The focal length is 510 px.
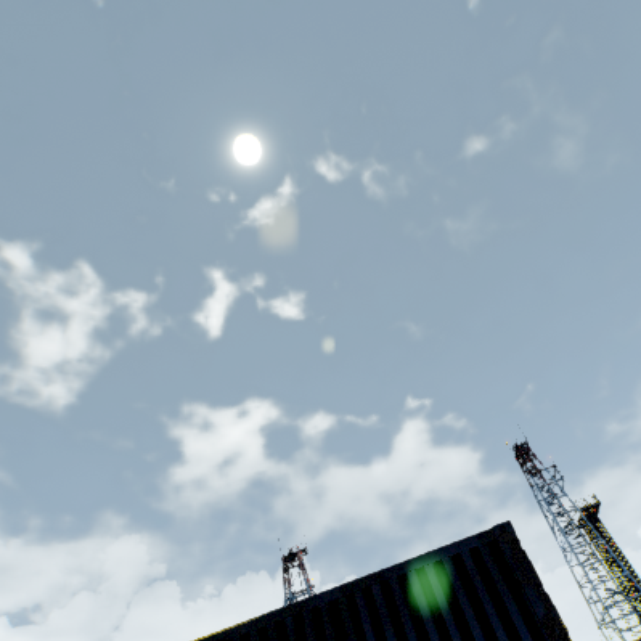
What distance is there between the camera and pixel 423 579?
7210 mm

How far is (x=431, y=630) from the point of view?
6.60m

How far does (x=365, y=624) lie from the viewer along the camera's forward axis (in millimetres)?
6946

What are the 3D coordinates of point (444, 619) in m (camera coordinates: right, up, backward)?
(1.82, -4.54, -6.67)

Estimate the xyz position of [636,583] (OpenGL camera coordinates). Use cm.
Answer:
(2952, -2570, -4206)

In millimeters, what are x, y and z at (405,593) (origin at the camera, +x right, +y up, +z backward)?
(1323, -4396, -7119)

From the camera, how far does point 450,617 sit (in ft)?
21.8

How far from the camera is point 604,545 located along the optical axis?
45844 mm

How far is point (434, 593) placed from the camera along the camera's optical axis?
6982mm

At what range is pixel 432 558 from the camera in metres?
7.37

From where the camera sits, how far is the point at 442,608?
6781mm

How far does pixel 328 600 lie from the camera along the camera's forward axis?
738cm
